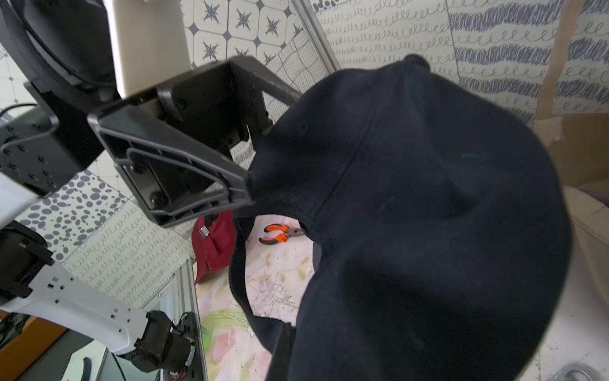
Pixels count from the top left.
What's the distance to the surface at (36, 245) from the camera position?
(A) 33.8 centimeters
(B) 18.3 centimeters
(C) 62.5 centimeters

A

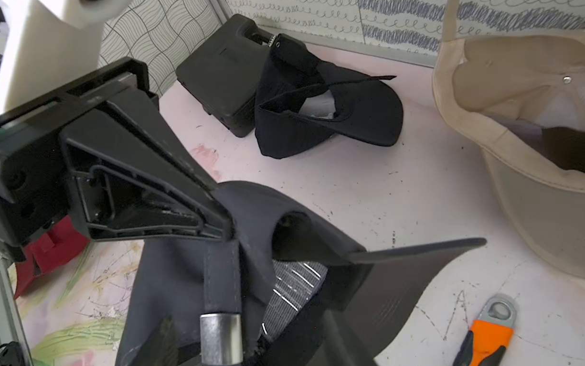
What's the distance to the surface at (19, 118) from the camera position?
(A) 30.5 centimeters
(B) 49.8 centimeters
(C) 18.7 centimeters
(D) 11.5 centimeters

D

